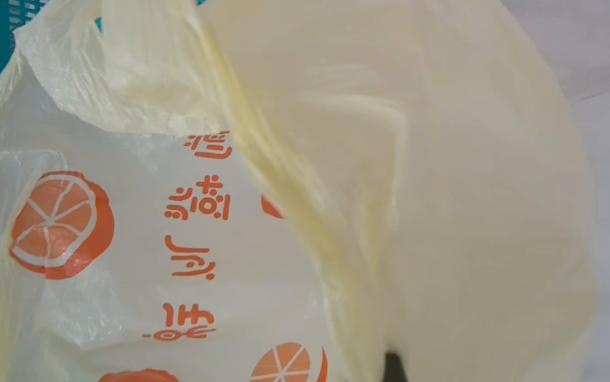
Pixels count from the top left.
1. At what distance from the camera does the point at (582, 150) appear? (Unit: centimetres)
Approx. 25.3 centimetres
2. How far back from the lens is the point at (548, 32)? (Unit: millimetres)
Approx. 265 millimetres
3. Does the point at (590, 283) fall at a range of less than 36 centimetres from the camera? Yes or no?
Yes
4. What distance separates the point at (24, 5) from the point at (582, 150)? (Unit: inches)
Approx. 22.0 inches
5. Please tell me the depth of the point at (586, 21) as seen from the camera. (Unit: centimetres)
Approx. 25.1 centimetres
